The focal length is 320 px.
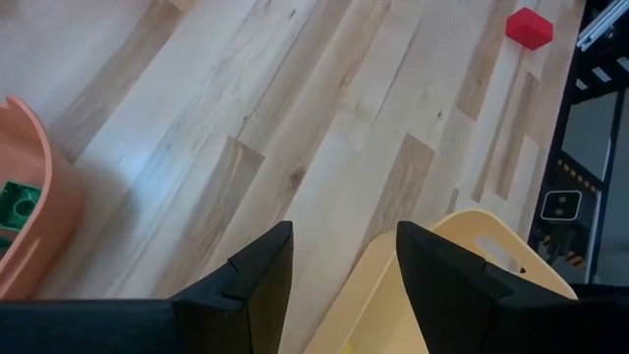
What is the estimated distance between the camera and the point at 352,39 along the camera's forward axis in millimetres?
369

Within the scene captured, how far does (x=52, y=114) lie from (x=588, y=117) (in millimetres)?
2724

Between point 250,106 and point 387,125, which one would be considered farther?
point 387,125

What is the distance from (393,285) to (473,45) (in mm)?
346

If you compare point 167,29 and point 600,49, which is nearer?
point 167,29

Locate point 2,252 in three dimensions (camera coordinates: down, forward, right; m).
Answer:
(0.048, 0.211, -0.210)

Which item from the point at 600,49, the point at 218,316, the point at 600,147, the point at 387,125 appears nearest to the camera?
the point at 218,316

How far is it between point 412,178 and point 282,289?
317 mm

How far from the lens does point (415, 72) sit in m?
0.40

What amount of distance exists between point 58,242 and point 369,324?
280mm

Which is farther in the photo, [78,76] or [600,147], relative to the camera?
[600,147]

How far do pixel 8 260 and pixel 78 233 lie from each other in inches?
4.88

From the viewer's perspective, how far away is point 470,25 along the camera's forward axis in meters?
0.45

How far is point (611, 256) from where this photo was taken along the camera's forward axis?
1907 millimetres

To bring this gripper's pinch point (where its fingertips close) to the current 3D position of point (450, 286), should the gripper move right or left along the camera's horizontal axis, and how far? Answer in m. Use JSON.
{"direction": "right", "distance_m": 0.020}

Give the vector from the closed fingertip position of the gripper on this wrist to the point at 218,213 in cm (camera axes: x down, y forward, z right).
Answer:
(1.2, 18.1, -10.0)

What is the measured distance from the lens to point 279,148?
0.32 m

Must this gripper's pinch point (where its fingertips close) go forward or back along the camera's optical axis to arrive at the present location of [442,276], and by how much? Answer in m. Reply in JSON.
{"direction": "back", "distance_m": 0.035}

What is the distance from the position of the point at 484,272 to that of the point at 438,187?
1.114ft

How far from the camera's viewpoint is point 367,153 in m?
0.36

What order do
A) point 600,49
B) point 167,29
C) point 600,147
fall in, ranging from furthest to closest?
point 600,147 → point 600,49 → point 167,29

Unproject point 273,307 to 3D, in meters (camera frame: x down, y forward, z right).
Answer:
(0.030, 0.076, -0.010)

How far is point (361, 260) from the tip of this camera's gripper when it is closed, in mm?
225

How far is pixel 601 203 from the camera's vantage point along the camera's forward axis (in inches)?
78.74

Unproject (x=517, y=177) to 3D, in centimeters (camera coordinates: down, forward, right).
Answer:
(-0.3, 43.9, 27.8)

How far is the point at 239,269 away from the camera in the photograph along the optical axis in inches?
2.72

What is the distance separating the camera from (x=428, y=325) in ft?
0.27
